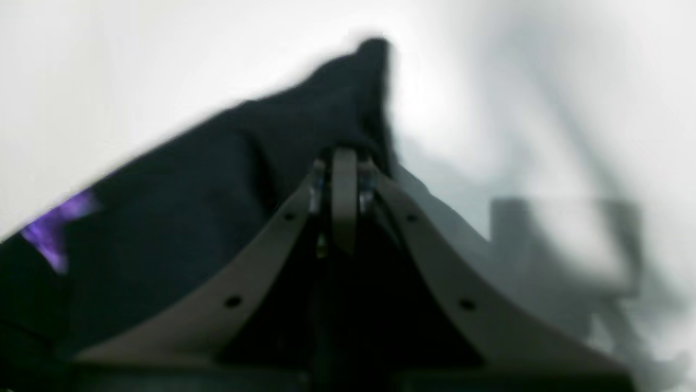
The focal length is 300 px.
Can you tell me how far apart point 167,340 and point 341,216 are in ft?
0.181

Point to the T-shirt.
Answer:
(218, 179)

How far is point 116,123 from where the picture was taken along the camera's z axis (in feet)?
0.599

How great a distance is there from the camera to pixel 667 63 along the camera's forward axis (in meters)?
0.107

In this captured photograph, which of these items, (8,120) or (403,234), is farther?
(8,120)

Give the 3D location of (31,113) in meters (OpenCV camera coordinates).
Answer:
(-0.219, -0.057, 0.202)

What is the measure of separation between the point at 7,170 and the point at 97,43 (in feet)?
0.426

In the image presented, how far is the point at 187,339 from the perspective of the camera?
49 mm

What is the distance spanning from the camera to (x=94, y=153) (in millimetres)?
190

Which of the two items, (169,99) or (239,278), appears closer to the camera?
(239,278)

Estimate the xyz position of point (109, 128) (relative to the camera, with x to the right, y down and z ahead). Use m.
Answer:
(-0.149, -0.043, 0.184)

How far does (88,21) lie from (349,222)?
0.717ft

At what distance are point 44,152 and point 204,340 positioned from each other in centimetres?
24.8

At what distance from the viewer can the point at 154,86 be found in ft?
0.565

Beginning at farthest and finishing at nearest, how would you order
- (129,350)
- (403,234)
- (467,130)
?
(467,130)
(403,234)
(129,350)

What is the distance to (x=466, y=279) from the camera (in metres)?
0.063

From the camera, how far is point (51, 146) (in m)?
0.200

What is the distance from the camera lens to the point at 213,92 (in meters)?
0.161
